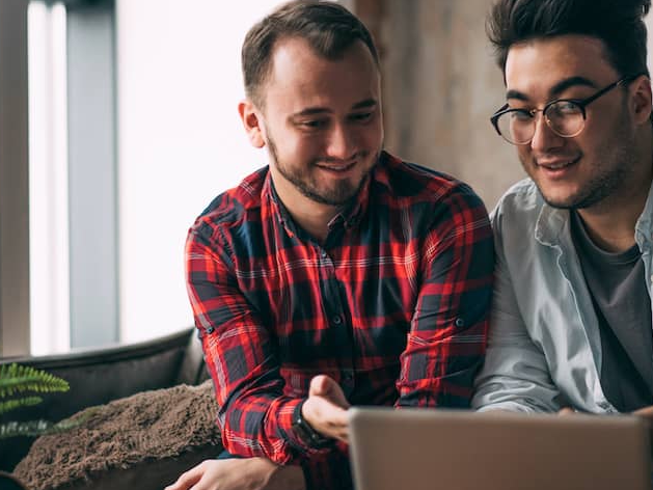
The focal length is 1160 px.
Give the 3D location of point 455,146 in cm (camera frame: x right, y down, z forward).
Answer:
(40, -31, 360)

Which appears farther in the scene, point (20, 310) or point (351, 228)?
point (20, 310)

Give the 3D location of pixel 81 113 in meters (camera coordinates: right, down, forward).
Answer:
(-0.69, -0.37, 3.27)

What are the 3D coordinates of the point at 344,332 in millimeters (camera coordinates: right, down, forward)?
(29, 143, 1887)

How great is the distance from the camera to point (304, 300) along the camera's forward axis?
6.22 feet

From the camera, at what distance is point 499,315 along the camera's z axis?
1.89 m

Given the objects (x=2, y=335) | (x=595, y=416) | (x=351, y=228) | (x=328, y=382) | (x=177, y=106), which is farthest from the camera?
(x=177, y=106)

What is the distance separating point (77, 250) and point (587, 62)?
1915 millimetres

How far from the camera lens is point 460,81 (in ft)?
11.7

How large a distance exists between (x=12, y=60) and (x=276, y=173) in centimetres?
76

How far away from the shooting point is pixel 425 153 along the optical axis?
369 centimetres

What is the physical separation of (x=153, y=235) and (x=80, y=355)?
1.02 m

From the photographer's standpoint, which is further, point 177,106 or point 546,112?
point 177,106

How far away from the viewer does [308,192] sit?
72.0 inches

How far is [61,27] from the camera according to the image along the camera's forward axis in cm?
325

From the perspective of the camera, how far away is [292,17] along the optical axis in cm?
187

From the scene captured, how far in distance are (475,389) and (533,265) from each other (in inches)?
8.8

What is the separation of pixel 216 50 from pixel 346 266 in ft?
4.76

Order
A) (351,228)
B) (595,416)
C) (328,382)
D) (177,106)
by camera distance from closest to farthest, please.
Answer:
(595,416) → (328,382) → (351,228) → (177,106)

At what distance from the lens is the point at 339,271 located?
1.88 m

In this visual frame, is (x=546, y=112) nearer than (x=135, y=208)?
Yes

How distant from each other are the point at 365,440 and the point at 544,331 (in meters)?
0.77

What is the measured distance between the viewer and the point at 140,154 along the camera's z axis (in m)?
3.24
